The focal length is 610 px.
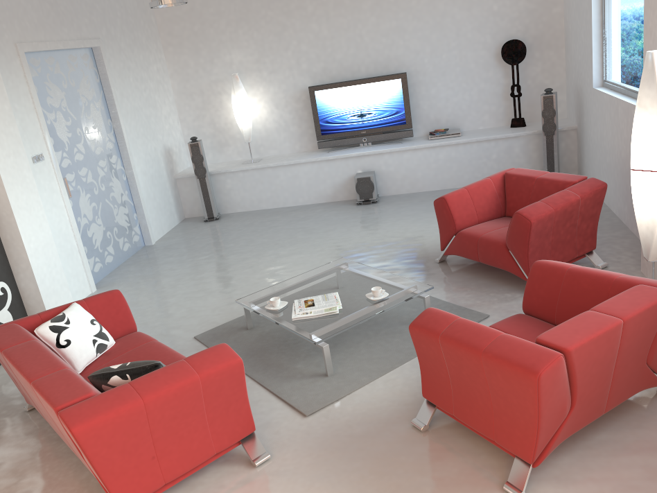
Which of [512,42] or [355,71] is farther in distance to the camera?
[355,71]

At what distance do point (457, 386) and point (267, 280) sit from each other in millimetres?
3204

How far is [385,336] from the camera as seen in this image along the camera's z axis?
4583 millimetres

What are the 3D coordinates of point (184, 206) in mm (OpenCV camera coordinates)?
(-2116, -588, 9034)

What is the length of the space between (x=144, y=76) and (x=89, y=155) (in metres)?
1.81

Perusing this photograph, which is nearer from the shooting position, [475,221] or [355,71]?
[475,221]

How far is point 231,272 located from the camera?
649 cm

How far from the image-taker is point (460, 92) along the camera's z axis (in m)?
8.46

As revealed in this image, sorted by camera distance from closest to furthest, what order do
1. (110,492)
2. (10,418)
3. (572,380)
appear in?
1. (572,380)
2. (110,492)
3. (10,418)

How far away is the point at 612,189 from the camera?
20.9ft

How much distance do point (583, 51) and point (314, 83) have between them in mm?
3559

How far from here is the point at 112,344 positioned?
4258mm

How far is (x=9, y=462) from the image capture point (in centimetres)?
383

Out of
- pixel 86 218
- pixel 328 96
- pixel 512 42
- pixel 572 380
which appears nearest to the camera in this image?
pixel 572 380

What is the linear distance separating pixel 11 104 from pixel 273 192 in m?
3.78

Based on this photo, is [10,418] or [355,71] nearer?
[10,418]

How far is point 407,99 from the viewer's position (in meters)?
8.36

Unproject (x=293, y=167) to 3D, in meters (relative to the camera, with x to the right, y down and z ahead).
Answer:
(-0.49, -1.10, 8.57)

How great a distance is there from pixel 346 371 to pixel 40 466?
1978 millimetres

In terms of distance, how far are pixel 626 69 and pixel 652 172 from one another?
8.34 feet

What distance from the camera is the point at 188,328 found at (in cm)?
532

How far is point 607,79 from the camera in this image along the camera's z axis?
6652 mm

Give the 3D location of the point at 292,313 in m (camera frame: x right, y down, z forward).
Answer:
(-0.26, 0.49, 4.49)
